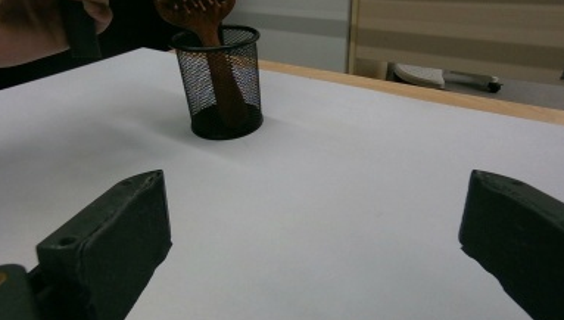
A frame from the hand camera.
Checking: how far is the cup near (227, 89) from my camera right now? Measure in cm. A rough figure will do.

32 cm

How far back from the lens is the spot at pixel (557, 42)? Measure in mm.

1079 mm

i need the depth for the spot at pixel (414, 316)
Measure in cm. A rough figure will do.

18 cm

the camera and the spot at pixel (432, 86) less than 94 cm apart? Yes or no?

no

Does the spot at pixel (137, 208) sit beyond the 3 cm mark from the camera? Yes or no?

yes

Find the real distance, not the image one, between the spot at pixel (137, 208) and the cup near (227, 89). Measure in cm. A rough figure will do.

25 cm

